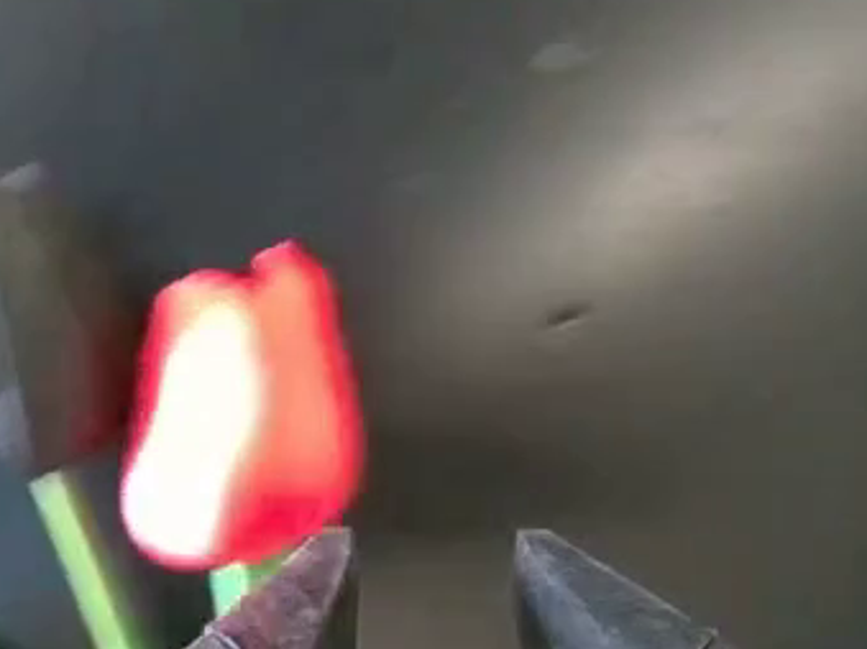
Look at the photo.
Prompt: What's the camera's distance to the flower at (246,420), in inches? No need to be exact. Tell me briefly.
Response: The depth of the flower at (246,420) is 4 in.

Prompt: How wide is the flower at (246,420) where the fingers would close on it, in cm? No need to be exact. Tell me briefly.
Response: For the flower at (246,420), the width is 3 cm.

